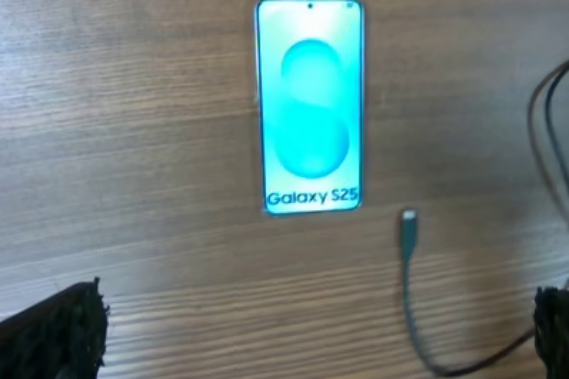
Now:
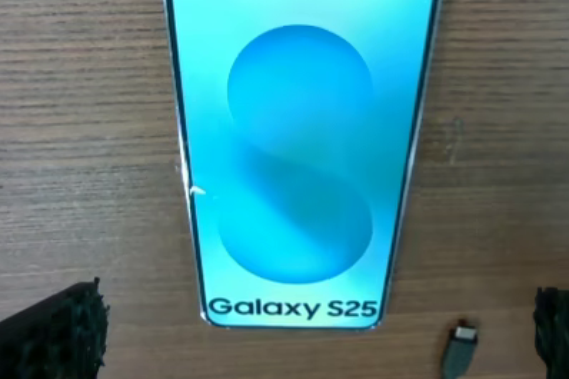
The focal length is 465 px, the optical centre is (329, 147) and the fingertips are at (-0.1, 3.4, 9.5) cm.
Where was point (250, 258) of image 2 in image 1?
[290, 163]
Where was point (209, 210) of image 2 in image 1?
[270, 134]
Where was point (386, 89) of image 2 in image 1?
[347, 65]
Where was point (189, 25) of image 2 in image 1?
[266, 41]
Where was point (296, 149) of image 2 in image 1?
[311, 97]
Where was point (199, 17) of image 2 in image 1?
[270, 38]
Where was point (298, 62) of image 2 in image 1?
[310, 55]
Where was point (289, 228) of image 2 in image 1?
[309, 142]
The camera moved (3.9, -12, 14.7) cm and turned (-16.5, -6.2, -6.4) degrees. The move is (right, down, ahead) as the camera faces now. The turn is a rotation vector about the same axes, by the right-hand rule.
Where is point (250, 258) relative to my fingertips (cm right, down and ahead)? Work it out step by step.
Same point in image 1: (290, 163)
Lens distortion: small
With the camera's turn undone = (290, 163) rotated by (16.5, 6.2, 6.4) degrees = (346, 25)
Shift in y = 25 - 258 = -233 px
Pixels from centre = 25 - 147 = -122 px
Depth = (focal length · move down - pixels from centre · move ahead) / shift = (465 · (-12) - (-122) · 14.7) / (-233) = (-5580 - (-1793.4)) / (-233) = -3786.6 / (-233) = 16.3 cm
Right of the camera = (x - centre x) · depth / focal length = (250 - 329) · 16.3 / 465 = -2.8 cm
Down from the camera = (y - centre y) · depth / focal length = (258 - 147) · 16.3 / 465 = 3.9 cm
From the fingertips = (right, down, depth) - fingertips = (-2.8, 3.9, 16.3) - (-0.1, 3.4, 9.5) = (-2.7, 0.5, 6.8) cm
Between the fingers? no
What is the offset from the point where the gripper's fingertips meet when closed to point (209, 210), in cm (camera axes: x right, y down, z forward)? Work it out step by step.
Same point in image 1: (270, 134)
Lens distortion: small
With the camera's turn undone = (270, 134) rotated by (16.5, 6.2, 6.4) degrees = (329, -8)
Shift in y = -8 - 210 = -218 px
Pixels from centre = -8 - 147 = -155 px
Depth = (focal length · move down - pixels from centre · move ahead) / shift = (465 · (-12) - (-155) · 14.7) / (-218) = (-5580 - (-2278.5)) / (-218) = -3301.5 / (-218) = 15.1 cm
Right of the camera = (x - centre x) · depth / focal length = (209 - 329) · 15.1 / 465 = -3.9 cm
Down from the camera = (y - centre y) · depth / focal length = (210 - 147) · 15.1 / 465 = 2.0 cm
From the fingertips = (right, down, depth) - fingertips = (-3.9, 2.0, 15.1) - (-0.1, 3.4, 9.5) = (-3.8, -1.4, 5.6) cm
Between the fingers? no
